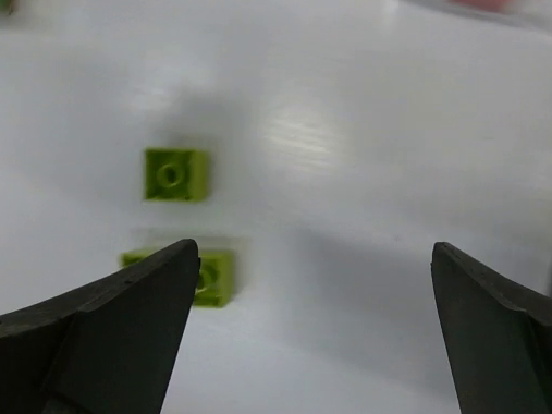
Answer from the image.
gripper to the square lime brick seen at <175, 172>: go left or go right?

Relative to the gripper, the square lime brick seen at <175, 172> is on the left.

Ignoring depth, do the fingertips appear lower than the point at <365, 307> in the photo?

No.

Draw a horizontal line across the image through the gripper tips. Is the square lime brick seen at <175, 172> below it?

No.

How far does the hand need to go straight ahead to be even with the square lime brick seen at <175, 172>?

The approach-axis offset between the TCP and the square lime brick seen at <175, 172> is 8.9 centimeters.

